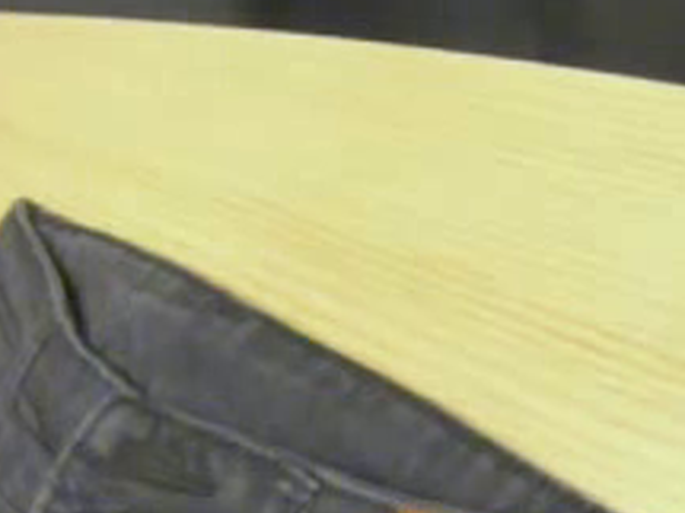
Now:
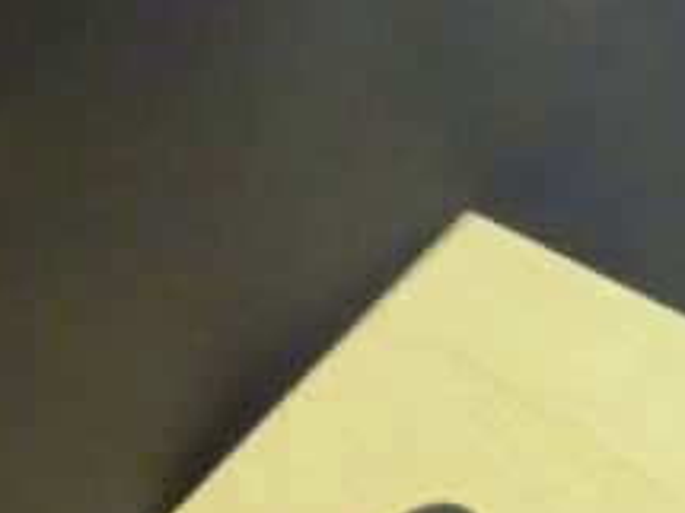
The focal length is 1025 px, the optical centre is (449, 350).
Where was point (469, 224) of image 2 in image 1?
out of view
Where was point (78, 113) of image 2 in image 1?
out of view
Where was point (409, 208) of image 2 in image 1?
out of view
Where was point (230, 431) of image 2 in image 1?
out of view
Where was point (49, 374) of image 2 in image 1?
out of view
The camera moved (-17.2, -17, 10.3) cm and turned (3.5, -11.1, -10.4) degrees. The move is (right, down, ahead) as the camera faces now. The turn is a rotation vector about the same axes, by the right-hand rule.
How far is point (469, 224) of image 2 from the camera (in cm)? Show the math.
Match in image 1: out of view, so can't triangulate
Depth by eye ~ 51.2 cm
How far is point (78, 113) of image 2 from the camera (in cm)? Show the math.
Match in image 1: out of view, so can't triangulate
Depth by eye ~ 38.2 cm
